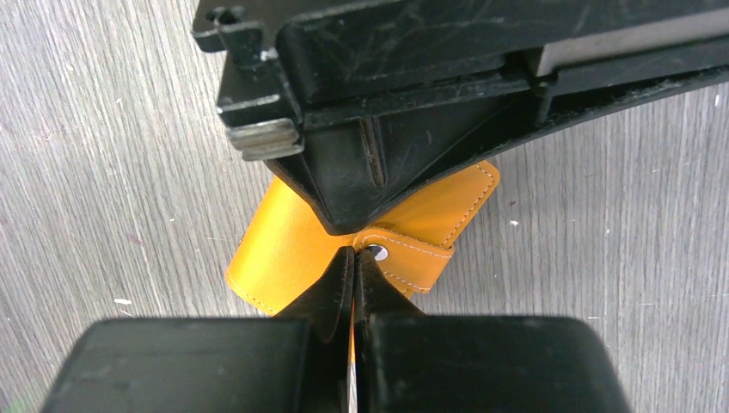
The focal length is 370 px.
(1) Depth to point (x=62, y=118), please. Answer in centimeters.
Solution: 16.4cm
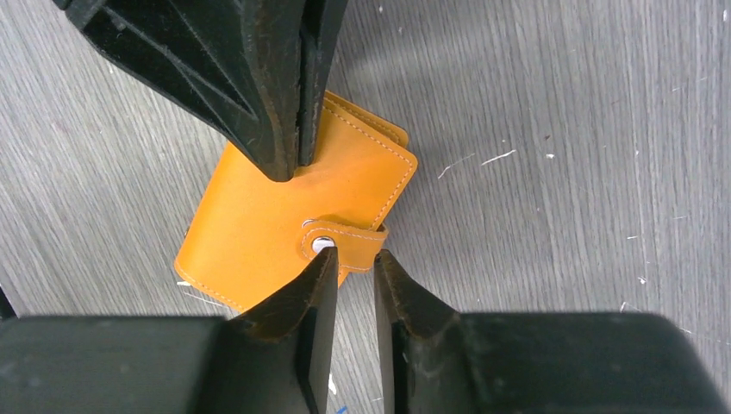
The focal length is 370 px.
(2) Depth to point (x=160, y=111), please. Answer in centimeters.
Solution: 17.2cm
